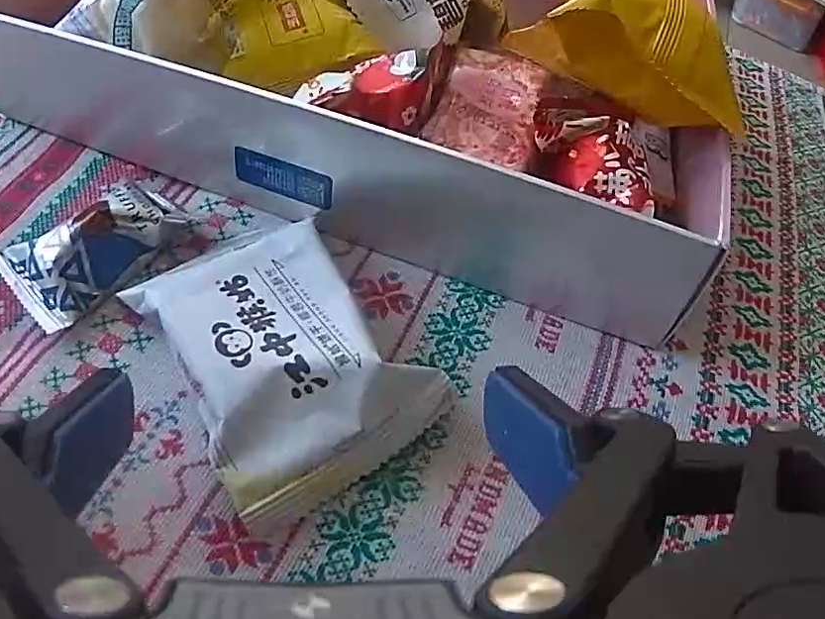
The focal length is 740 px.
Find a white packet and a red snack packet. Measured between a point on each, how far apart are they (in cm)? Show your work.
White packet: at (300, 405), depth ≈ 16.7 cm
Red snack packet: at (492, 92), depth ≈ 23.7 cm
Offset across the image ≈ 10.5 cm
Depth offset = 23.7 − 16.7 = 7.0 cm
Straight-line distance = √(offset across the image² + depth offset²) = √(10.5² + 7.0²) = 12.6 cm
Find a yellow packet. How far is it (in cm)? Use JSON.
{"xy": [630, 35], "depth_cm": 20.2}
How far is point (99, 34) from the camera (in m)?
0.233
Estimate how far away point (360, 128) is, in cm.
19.6
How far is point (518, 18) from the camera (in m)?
0.335
